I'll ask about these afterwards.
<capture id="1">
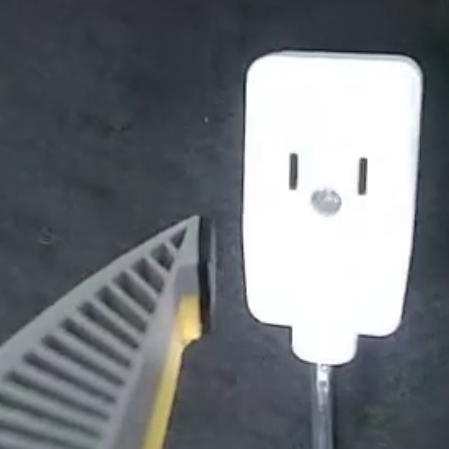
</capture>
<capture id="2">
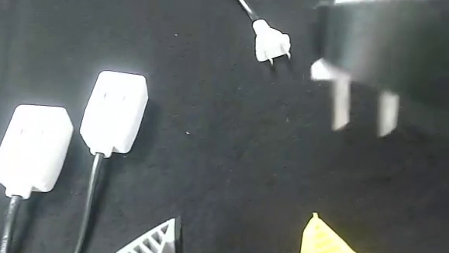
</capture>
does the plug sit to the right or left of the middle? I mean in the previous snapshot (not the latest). right
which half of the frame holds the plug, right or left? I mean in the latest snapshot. left
